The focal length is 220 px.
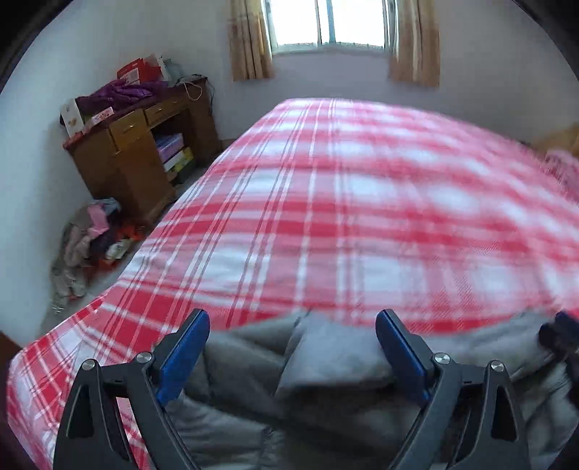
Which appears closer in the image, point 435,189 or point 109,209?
point 435,189

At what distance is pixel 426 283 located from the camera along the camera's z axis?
0.636 feet

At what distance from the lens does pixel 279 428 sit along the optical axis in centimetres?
11.5

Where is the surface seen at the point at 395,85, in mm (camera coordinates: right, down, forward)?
(793, -1247, 1221)

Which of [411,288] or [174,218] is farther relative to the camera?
[174,218]

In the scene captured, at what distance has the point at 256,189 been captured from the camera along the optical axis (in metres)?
0.324

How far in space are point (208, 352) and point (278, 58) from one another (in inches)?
74.75

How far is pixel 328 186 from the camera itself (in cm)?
31.7

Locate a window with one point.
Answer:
(329,21)

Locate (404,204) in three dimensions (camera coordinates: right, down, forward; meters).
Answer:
(0.157, -0.062, 0.279)

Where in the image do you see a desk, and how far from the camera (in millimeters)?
(133, 159), 955 millimeters

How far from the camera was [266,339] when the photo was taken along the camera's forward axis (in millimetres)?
147

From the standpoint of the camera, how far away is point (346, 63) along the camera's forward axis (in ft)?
3.918

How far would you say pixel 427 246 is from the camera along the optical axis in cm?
22.6

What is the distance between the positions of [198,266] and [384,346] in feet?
0.659

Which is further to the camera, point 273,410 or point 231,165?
point 231,165

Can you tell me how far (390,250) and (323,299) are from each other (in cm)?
9.5

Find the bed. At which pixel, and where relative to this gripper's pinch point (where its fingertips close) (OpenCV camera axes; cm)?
(362, 202), offset (9.5, -9.8, 15.5)

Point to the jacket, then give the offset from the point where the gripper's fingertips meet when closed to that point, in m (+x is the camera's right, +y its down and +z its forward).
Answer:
(325, 365), offset (0.020, 0.032, -0.016)

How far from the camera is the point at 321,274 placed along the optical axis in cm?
21.2

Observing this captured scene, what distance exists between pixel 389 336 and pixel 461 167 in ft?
1.555
